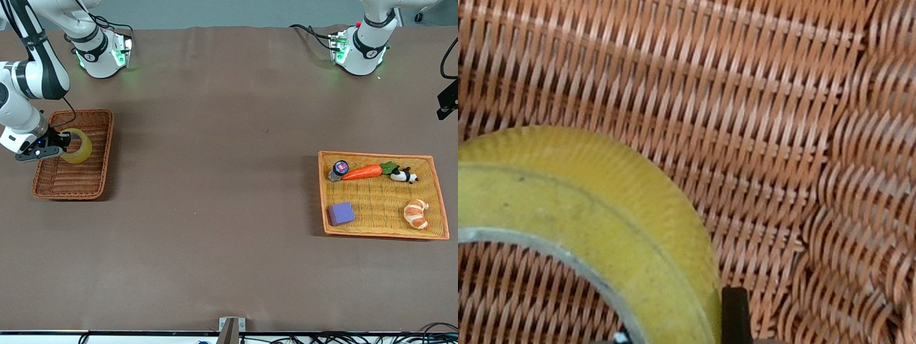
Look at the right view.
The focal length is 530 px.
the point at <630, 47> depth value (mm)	207
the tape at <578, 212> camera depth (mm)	115
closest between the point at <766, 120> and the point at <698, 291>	point at <698, 291>
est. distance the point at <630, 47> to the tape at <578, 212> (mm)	109
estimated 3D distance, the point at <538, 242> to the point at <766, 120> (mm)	119
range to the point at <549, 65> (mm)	211
